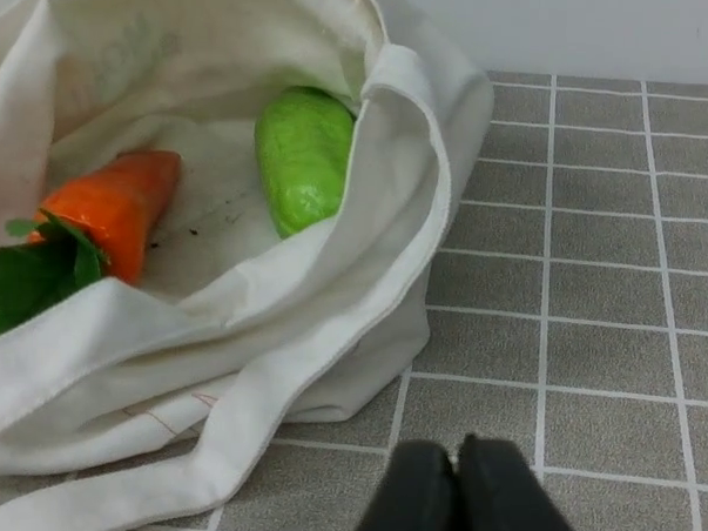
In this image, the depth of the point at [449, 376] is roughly 364 mm.
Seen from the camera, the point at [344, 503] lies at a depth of 101 mm.
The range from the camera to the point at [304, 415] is 334 mm.
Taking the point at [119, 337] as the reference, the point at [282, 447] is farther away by 85 mm.
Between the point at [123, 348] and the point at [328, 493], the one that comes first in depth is the point at [328, 493].
